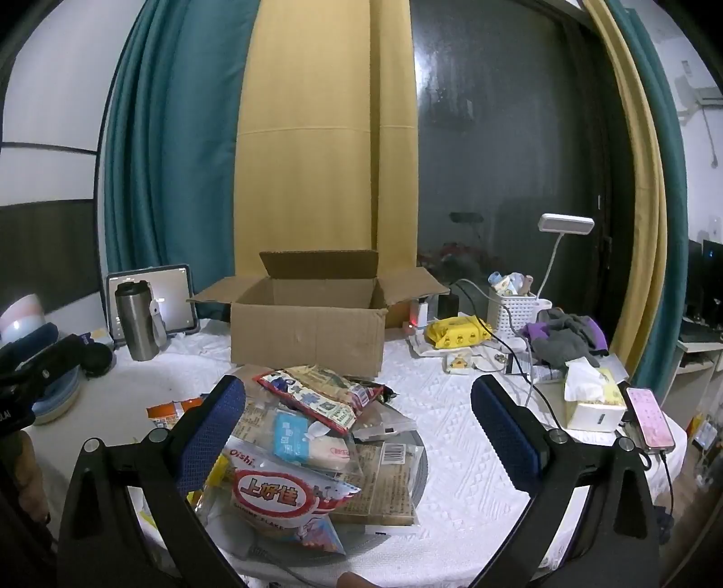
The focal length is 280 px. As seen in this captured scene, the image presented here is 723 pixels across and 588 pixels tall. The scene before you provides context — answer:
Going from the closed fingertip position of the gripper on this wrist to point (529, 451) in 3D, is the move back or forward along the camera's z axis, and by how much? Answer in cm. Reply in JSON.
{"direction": "back", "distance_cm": 7.1}

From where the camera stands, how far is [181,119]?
0.491 meters

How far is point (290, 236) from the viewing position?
63.2 centimetres

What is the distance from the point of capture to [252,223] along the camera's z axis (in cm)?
61.3

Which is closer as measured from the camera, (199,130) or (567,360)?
(567,360)

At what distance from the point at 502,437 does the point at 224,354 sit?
558 mm

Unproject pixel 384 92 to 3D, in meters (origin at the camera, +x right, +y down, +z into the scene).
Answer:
(0.056, -0.440, 0.486)

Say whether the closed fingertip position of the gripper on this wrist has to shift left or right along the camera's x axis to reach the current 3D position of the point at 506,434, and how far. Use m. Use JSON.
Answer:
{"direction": "right", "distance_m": 0.046}

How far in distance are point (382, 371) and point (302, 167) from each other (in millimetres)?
467

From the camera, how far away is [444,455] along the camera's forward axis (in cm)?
29.1

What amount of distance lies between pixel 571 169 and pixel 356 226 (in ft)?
2.673

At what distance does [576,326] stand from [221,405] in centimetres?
58.4

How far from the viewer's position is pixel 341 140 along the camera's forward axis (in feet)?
1.855

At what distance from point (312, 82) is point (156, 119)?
434 millimetres

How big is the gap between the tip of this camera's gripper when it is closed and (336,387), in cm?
21.3

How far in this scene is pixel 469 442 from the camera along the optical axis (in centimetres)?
30.7

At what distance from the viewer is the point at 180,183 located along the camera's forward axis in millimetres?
556

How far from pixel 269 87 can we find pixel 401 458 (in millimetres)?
736

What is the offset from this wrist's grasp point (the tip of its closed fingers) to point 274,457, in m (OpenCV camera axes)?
(-0.068, 0.092, 0.057)

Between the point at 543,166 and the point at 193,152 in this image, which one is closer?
the point at 193,152

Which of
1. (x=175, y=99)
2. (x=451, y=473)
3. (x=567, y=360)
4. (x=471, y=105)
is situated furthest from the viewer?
(x=471, y=105)

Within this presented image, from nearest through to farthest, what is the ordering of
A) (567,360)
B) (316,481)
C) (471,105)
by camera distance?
(316,481) < (567,360) < (471,105)

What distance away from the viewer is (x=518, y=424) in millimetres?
68

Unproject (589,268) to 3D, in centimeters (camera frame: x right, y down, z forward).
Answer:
(90.4, -10.2, 80.5)

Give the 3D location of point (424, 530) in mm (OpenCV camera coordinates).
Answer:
(62, 224, 189)

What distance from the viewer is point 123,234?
0.526 m

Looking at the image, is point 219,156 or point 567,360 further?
point 219,156
